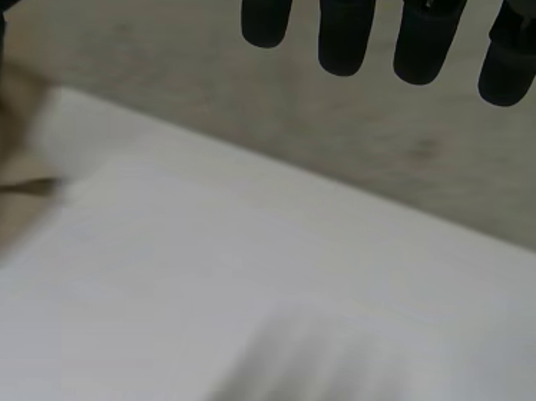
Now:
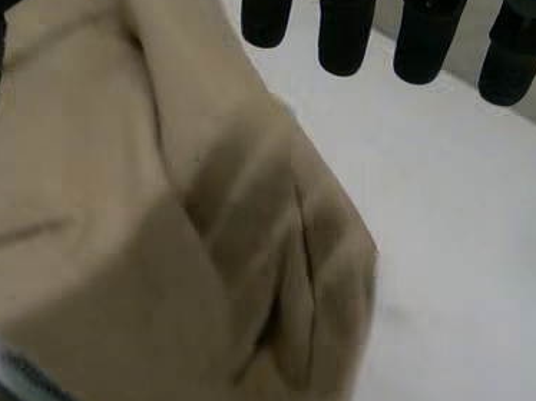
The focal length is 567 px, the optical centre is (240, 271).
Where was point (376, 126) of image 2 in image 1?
[307, 272]
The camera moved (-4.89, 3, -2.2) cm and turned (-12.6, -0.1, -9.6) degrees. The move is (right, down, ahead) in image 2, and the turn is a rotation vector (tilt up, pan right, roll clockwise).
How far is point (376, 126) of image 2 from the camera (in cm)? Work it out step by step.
In image 1: (307, 272)
Lens distortion: small
With the camera's turn undone = (307, 272) rotated by (12.6, 0.1, 9.6) degrees = (319, 158)
Parallax in x = 319 − 376 = -57 px
Pixels from centre = 319 − 240 = 79 px
Depth = (focal length × move right − pixels from centre × move ahead) ÷ parallax = (567 × (-4.89) − 79 × (-2.2)) ÷ (-57) = (-2772.63 − (-173.8)) ÷ (-57) = -2598.83 ÷ (-57) = 45.6 cm
